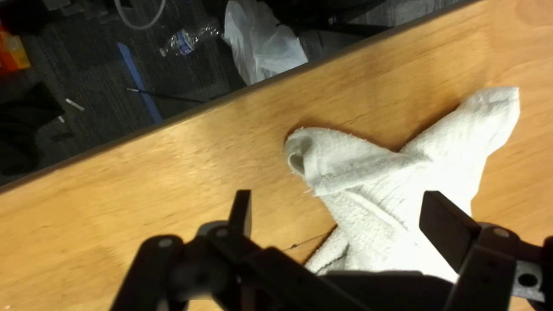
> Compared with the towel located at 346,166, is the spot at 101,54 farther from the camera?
yes
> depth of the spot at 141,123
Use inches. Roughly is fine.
47 in
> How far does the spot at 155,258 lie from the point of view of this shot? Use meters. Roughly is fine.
0.10 m
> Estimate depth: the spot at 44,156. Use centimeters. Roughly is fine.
118 cm
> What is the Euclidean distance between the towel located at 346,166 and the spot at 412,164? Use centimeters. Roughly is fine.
5 cm
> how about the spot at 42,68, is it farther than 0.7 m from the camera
yes
